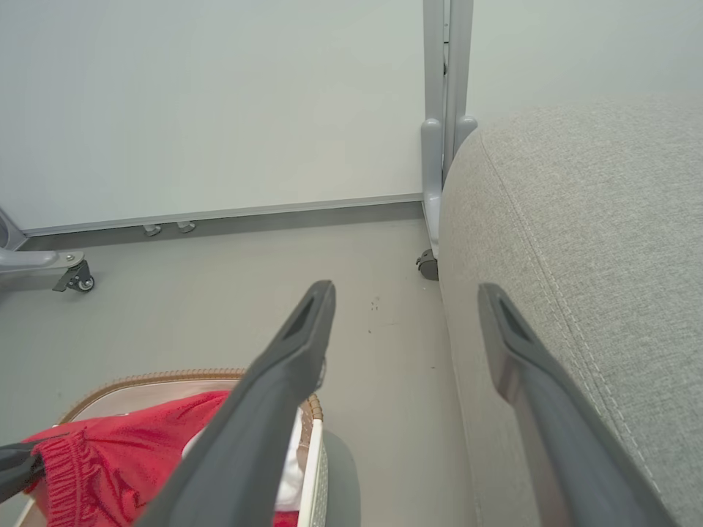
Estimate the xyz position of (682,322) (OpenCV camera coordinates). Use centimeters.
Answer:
(17.3, 3.0, 16.2)

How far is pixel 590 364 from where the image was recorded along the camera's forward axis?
180 millimetres

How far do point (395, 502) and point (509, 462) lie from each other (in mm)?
300

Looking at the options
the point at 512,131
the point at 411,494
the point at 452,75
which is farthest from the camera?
the point at 452,75

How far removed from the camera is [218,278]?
0.859m

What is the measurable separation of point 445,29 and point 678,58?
1.458 feet

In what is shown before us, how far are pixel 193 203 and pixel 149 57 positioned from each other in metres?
0.309

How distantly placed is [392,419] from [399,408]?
23 mm

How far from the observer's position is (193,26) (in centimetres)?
66.6

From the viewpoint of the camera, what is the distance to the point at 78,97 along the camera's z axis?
75.8 centimetres

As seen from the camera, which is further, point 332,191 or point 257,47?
point 332,191

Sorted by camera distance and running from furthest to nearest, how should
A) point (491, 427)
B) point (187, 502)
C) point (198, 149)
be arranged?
point (198, 149) > point (491, 427) > point (187, 502)

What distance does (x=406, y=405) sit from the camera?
0.552 meters

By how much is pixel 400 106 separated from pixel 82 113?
0.639m

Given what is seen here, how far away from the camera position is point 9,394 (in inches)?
26.80

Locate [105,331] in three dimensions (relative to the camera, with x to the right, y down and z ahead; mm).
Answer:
(-506, 142, 776)

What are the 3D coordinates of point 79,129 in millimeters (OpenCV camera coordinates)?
(-559, -275, 802)

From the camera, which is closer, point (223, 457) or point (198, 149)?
point (223, 457)

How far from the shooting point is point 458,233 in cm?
38.9

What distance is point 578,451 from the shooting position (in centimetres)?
5.6

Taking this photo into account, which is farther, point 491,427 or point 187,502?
point 491,427

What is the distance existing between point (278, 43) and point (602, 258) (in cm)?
66.5

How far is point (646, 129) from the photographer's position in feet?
0.966
